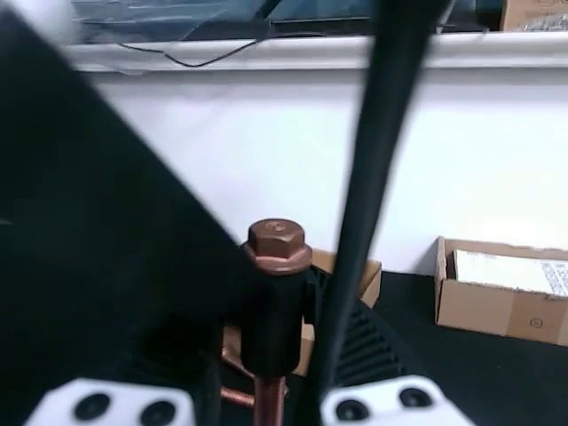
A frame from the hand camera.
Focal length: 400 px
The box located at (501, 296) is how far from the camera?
It's 0.357m away.

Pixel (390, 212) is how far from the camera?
It's 0.481m away.

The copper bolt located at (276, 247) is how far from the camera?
It's 0.110m away.

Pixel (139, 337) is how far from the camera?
It's 0.091m away.

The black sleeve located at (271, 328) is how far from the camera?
It's 0.116m away.

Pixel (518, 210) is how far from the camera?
It's 0.441m away.

